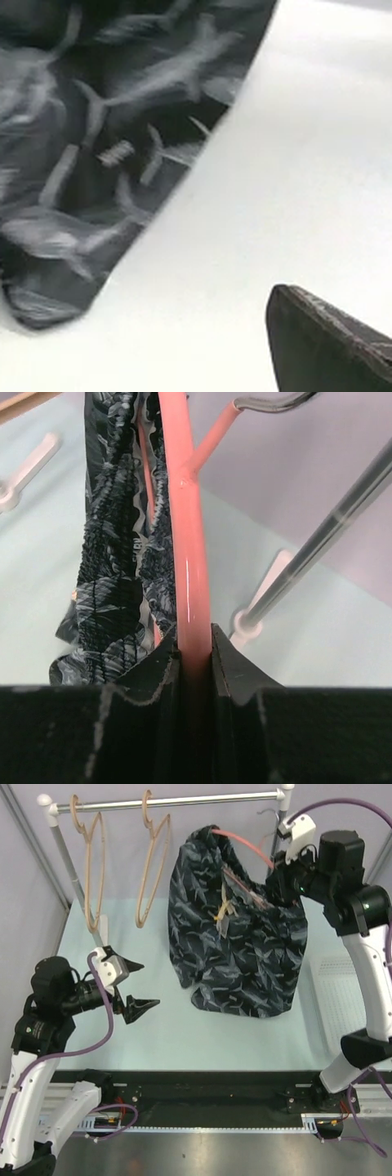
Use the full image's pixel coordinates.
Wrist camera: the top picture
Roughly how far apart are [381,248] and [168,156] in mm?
160

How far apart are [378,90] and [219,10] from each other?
6.66 inches

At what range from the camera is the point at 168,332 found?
486 mm

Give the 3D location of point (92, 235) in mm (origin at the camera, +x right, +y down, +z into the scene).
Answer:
(-72, 28, 487)

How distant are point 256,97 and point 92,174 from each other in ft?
0.545

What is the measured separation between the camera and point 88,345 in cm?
48.0

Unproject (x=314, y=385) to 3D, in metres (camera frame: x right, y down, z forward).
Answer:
(0.020, 0.033, 0.126)

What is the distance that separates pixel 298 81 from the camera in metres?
0.595

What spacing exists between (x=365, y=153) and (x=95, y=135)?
0.673 feet

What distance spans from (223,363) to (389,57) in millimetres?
289

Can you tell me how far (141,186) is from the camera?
51.3 centimetres

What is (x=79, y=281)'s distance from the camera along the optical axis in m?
0.480

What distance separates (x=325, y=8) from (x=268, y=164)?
16.6 centimetres

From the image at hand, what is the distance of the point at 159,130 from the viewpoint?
511mm

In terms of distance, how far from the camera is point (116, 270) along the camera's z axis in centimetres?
51.0

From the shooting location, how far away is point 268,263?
1.684 feet

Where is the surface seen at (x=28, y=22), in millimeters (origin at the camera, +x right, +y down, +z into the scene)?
(-104, -108, 436)

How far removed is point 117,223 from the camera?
0.500 metres
